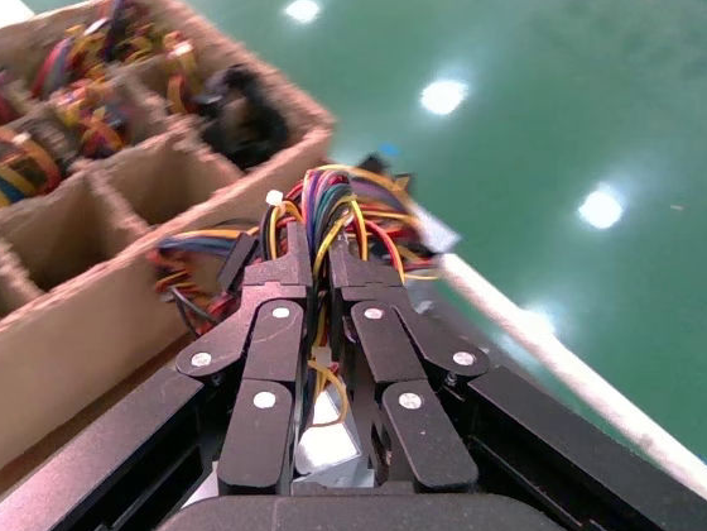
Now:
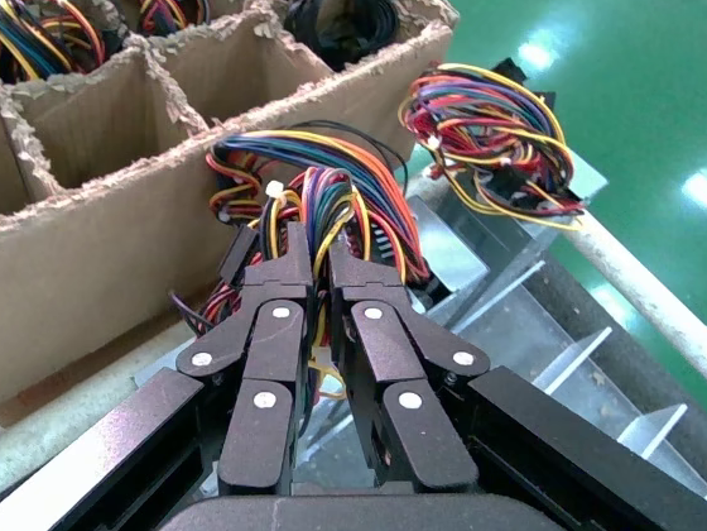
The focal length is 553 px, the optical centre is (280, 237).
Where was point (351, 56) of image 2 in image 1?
[254, 159]
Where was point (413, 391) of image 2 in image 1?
on the gripper
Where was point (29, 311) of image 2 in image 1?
[15, 394]
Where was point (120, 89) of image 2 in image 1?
[71, 206]
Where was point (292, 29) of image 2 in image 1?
[208, 141]
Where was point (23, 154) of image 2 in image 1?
[2, 270]
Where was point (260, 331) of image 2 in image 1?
on the gripper
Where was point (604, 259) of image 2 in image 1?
[475, 294]
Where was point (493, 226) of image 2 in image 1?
hidden
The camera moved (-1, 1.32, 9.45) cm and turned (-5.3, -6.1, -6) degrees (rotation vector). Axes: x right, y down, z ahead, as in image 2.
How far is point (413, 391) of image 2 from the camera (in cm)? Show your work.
In image 1: it moves with the camera, so can't triangulate
Depth ≈ 9.0 cm
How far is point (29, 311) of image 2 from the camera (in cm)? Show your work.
In image 1: (15, 394)
Lens distortion: small
With the camera's turn undone = (15, 394) rotated by (5.3, 6.1, 6) degrees = (77, 311)
Disparity in x = 77 - 29 = 48 px
Pixels from centre = 77 - 280 = -203 px
Depth = (focal length * move right - pixels from centre * move ahead) / disparity = (553 * (-1) - (-203) * 9.45) / 48 = (-553 - (-1918.35)) / 48 = 1365.35 / 48 = 28.4 cm
